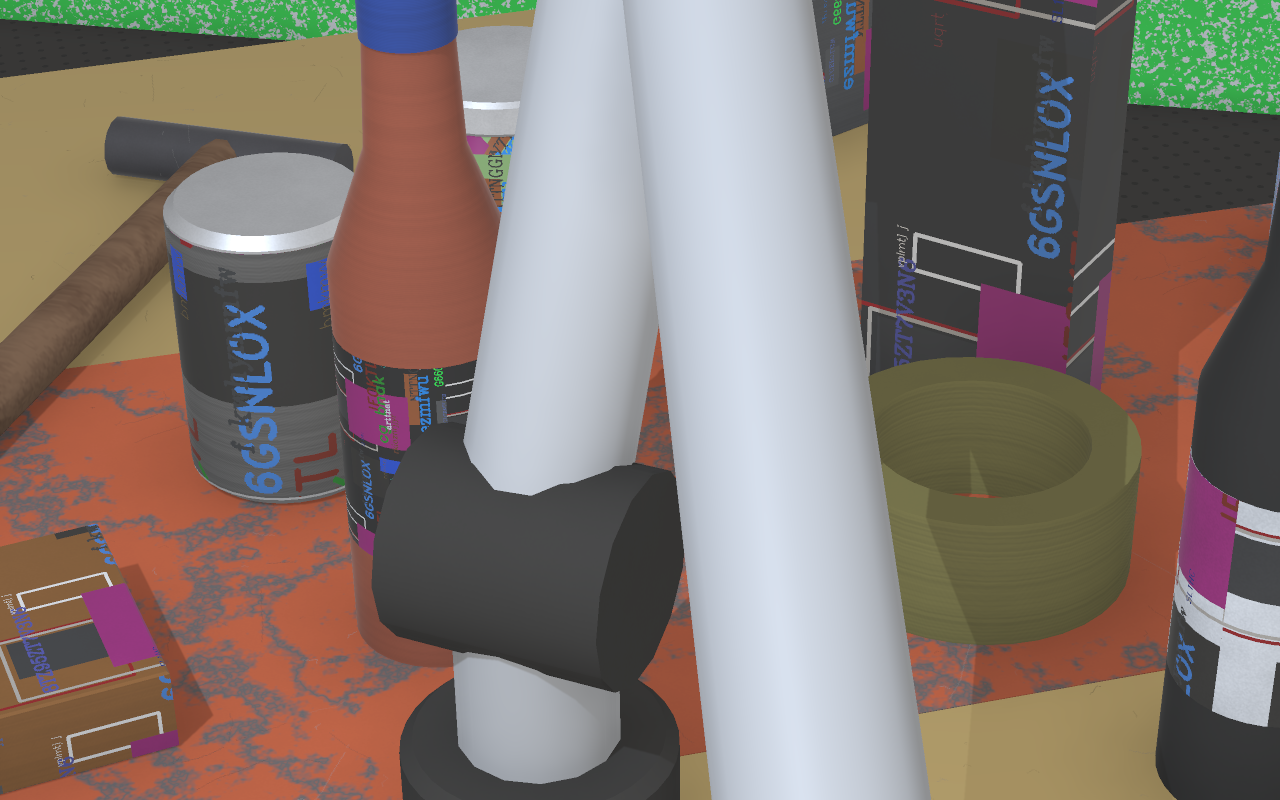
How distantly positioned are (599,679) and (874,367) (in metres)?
0.315

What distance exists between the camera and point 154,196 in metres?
1.104

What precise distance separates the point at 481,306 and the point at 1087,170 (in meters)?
0.242

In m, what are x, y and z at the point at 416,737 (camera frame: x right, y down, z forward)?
(-0.067, 0.101, 0.769)

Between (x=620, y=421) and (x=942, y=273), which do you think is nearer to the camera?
(x=620, y=421)

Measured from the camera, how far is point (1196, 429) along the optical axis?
29.21 inches

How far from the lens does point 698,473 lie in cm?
59.7

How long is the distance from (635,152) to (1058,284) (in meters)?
0.276

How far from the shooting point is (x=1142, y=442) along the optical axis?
970 mm

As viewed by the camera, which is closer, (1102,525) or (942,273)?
(1102,525)

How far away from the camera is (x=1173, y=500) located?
3.072 feet

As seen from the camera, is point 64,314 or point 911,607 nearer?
point 911,607

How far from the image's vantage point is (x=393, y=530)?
718 millimetres

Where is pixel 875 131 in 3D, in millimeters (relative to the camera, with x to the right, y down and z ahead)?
(87, -99, 947)

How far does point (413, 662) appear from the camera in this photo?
85.6 cm

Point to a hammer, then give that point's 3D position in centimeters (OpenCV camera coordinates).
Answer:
[126,248], at (-21.2, -6.3, 106.3)

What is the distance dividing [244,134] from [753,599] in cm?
63.2

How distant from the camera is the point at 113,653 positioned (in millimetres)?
815
